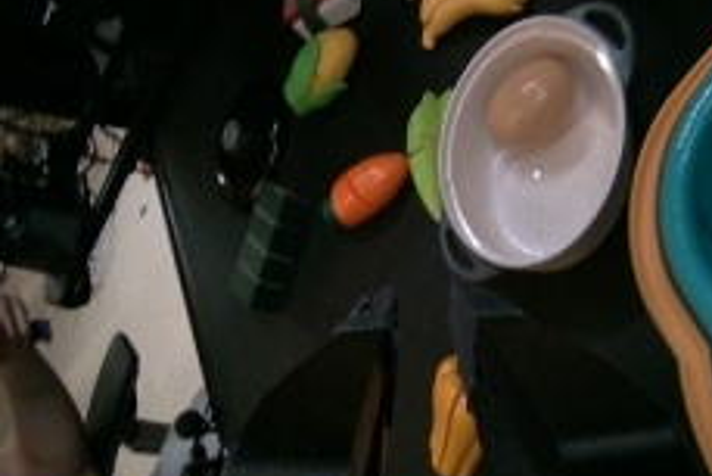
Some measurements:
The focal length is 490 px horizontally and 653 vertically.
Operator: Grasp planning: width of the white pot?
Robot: Approx. 4.7 inches.
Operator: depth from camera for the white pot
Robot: Approx. 13.5 inches.
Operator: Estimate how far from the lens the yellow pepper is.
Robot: Approx. 12.9 inches.
